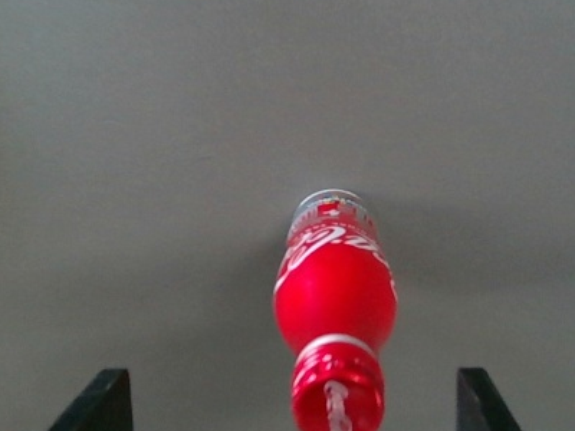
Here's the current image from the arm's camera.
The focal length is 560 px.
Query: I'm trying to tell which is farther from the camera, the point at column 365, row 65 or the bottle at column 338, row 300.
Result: the point at column 365, row 65
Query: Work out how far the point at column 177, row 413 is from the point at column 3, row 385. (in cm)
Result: approximately 11.0 cm
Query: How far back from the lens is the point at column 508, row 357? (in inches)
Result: approximately 13.1 in
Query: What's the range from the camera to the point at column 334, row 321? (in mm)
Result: approximately 180 mm
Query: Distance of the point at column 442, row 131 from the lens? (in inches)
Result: approximately 11.9 in
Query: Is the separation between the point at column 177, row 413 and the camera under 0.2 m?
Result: no
